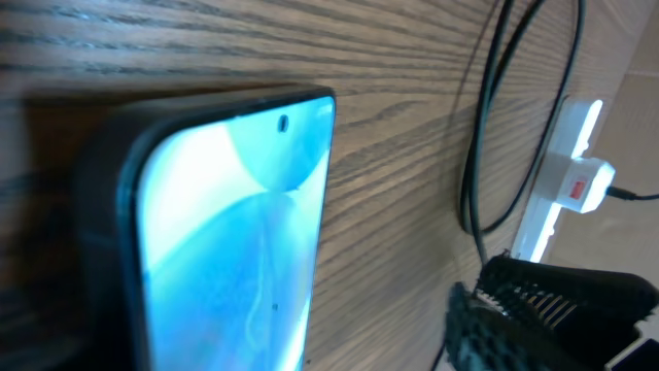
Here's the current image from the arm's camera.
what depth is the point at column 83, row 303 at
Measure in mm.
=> 74 millimeters
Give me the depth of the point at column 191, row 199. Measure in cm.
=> 6.1 centimeters
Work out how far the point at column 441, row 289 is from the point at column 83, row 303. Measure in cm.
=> 23.5 centimeters
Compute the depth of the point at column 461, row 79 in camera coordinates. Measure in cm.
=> 16.5 centimeters
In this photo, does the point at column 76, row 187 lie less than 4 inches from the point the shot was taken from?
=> Yes
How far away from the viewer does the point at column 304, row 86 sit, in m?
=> 0.094 meters
